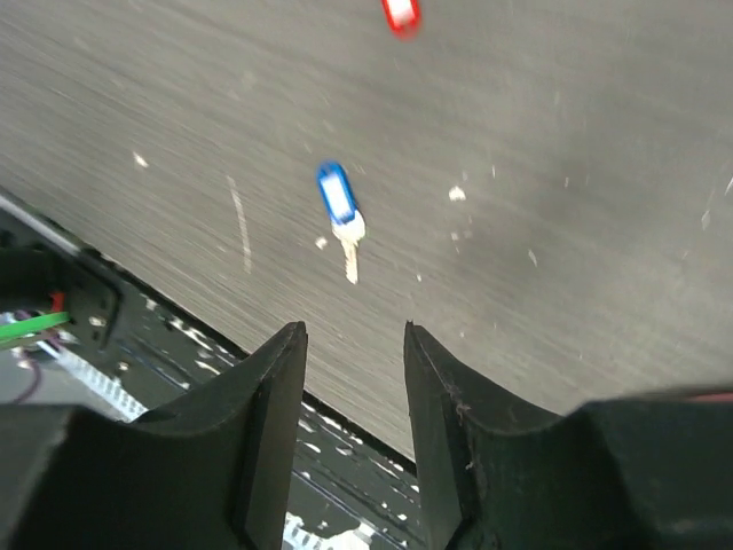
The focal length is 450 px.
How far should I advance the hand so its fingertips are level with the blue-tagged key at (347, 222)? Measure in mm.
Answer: 163 millimeters
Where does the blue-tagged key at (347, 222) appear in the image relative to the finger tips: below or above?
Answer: Above
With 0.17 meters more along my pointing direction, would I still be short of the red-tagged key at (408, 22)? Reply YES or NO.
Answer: YES
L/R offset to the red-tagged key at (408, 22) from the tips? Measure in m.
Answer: Right by 0.034 meters
